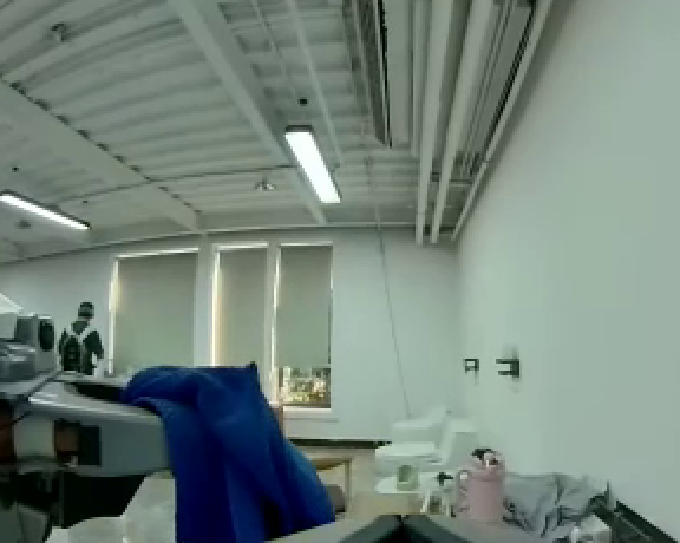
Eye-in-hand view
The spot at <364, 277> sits 4.3 metres from the camera.
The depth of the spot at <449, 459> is 2.1 metres.
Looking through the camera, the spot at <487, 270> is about 2.6 metres away.
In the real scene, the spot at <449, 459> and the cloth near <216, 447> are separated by 2.4 metres, point to point.
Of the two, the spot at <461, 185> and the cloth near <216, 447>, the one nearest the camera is the cloth near <216, 447>.
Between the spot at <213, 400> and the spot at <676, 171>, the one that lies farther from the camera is the spot at <676, 171>.
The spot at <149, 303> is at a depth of 4.5 metres.
